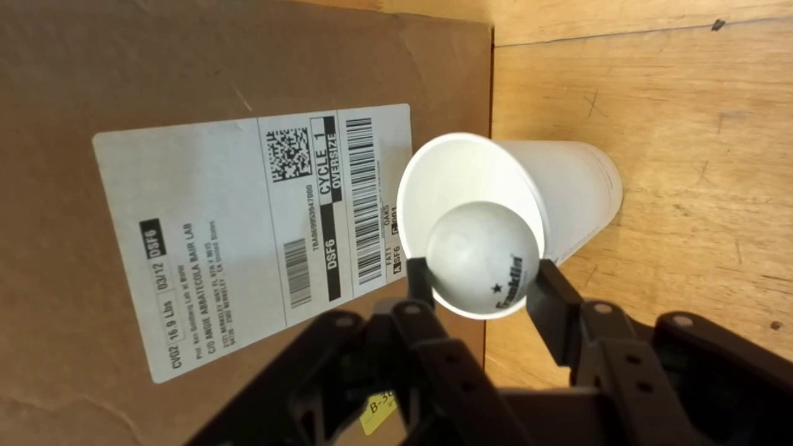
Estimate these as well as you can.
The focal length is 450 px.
Q1. Discarding the one that sits higher in the picture, which of the white ball or the white cup is kept?
A1. The white ball.

Q2. If I flick the white cup sideways toward whichever left-or-right border of the image is closest, does it go right or left?
A2. Right.

